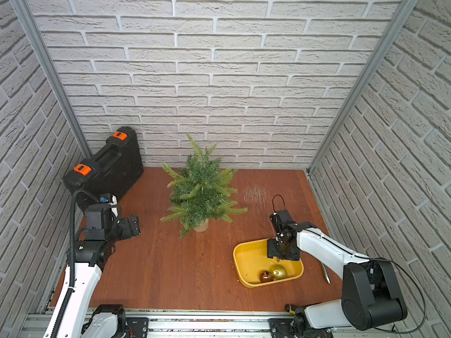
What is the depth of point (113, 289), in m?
0.84
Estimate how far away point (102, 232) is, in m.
0.56
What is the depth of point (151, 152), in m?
1.20
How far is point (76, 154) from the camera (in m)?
1.09
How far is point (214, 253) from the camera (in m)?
0.93
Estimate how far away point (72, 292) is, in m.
0.45
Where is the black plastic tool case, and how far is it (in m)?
(117, 165), 0.955 m
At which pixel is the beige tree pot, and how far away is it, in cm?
(204, 225), 96.7 cm
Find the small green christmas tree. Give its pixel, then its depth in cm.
(200, 193), 84.1 cm
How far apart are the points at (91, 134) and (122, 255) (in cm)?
60.6
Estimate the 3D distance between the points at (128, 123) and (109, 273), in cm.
65.9
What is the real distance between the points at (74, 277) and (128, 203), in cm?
64.0
